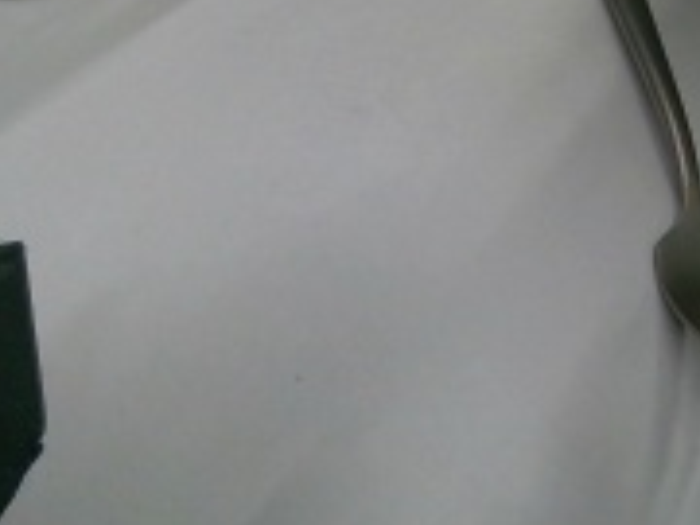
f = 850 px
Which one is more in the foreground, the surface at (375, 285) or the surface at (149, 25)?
The surface at (375, 285)

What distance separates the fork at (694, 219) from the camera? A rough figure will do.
18 cm

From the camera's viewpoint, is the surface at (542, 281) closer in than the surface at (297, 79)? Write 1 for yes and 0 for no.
1

